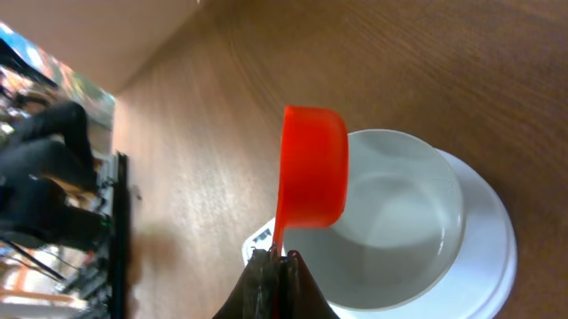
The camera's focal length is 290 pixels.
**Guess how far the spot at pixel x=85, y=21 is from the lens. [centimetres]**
Roughly 74.9 centimetres.

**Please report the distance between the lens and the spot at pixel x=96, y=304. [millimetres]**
400 millimetres.

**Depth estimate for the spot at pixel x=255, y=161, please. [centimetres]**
The depth is 39.1 centimetres.

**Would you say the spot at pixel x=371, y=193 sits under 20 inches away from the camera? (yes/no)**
Yes

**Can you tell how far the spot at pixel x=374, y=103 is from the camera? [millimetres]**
Around 327 millimetres.

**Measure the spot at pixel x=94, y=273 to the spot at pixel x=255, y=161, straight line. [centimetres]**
Roughly 29.9 centimetres.

